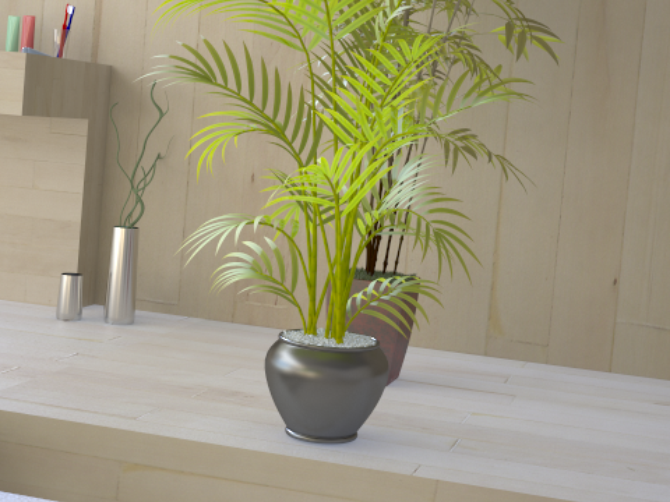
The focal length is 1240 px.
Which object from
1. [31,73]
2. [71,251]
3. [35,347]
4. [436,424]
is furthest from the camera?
[71,251]

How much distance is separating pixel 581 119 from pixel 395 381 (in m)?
0.97

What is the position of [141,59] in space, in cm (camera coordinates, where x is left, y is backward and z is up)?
(61, -392, 61)

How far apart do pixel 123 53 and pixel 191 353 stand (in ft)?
3.64

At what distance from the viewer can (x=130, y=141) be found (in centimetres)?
395

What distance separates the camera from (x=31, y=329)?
3508 mm

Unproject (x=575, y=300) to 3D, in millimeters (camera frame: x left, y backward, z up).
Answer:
(-701, -3597, -143)

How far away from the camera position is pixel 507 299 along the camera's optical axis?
3.65m

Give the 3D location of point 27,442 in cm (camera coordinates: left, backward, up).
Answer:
(64, -259, -40)

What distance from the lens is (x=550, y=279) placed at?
361 centimetres

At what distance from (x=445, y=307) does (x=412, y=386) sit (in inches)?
23.1

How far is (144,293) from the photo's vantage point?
156 inches

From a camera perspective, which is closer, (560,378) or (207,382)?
(207,382)

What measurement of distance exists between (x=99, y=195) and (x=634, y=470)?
2079 mm

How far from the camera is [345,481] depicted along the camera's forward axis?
2404 mm

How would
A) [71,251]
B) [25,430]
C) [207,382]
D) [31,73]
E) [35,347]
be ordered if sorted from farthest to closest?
[71,251]
[31,73]
[35,347]
[207,382]
[25,430]

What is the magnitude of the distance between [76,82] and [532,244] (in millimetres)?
1453

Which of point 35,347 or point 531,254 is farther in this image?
point 531,254

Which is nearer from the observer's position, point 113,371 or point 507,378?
point 113,371

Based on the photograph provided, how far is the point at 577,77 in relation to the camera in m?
3.54

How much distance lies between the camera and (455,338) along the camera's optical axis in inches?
146

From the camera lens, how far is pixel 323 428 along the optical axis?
250cm

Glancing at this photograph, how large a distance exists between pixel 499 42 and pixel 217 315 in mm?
1222
